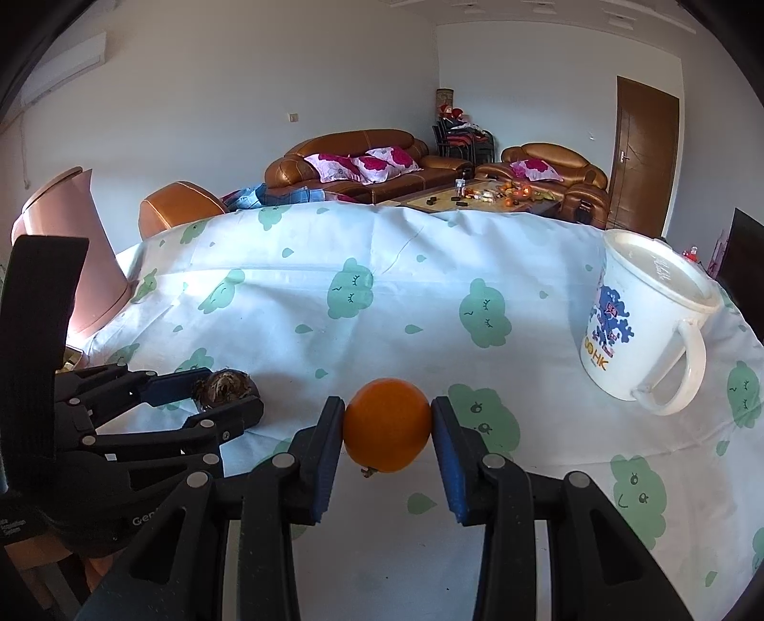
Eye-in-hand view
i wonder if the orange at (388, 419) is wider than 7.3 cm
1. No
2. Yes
1. No
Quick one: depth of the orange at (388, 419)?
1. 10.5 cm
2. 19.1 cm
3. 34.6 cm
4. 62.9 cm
1. 10.5 cm
